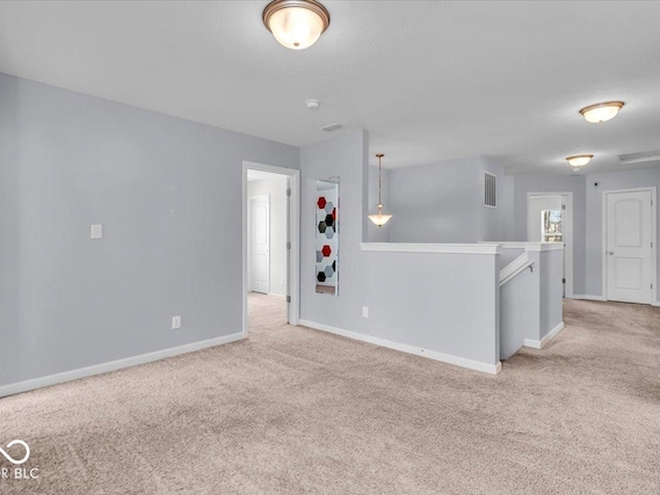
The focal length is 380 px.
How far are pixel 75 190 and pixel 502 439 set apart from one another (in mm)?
3735

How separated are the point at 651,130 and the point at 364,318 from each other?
4038mm

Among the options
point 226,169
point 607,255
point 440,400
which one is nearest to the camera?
point 440,400

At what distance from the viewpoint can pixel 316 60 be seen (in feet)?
8.91

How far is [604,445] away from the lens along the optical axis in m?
2.26

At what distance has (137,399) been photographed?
280cm

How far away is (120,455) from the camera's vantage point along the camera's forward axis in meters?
2.08

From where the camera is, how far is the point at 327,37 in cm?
240

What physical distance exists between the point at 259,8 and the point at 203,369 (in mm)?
2929

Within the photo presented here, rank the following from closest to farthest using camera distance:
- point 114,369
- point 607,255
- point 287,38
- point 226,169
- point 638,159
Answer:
point 287,38, point 114,369, point 226,169, point 638,159, point 607,255

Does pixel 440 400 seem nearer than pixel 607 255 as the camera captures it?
Yes

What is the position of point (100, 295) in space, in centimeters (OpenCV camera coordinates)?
(-207, 43, 333)

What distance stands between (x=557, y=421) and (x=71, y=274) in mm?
3882

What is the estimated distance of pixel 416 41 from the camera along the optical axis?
247 centimetres

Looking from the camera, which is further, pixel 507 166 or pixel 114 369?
pixel 507 166

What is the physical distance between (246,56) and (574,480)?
3177 millimetres

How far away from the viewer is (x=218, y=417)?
8.29ft

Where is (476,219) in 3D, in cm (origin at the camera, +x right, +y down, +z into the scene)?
(233, -45, 609)

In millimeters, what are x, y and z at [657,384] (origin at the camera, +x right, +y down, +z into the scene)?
(2718, 1139, 3221)

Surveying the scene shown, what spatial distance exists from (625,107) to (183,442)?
4783mm

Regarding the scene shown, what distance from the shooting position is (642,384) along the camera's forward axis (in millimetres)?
3223

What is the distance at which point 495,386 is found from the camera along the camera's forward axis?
123 inches

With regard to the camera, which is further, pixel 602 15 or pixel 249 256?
pixel 249 256
